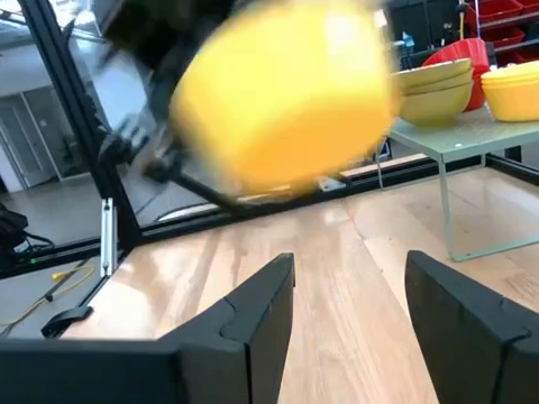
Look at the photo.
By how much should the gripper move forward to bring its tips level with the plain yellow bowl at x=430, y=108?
approx. 39 centimeters

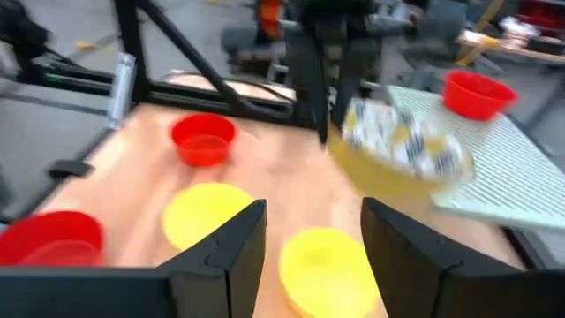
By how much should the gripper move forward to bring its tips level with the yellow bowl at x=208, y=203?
approx. 28 centimeters

